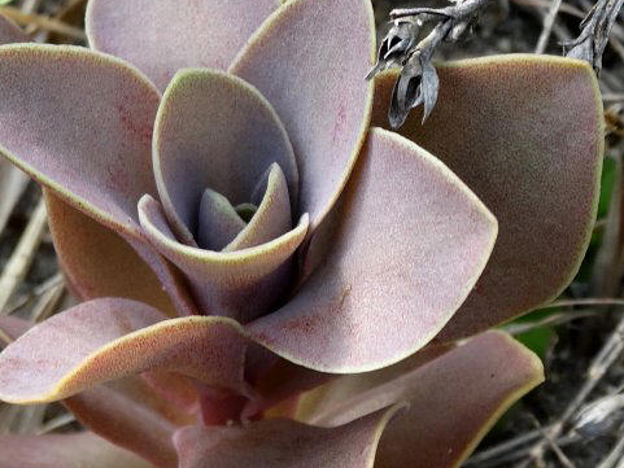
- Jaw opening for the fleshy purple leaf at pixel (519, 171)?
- 2.7 cm
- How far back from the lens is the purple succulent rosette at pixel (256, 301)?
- 24.7 cm
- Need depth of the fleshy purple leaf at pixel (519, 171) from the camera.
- 24.0 cm
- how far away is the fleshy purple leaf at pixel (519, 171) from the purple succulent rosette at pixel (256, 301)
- 3.5 cm
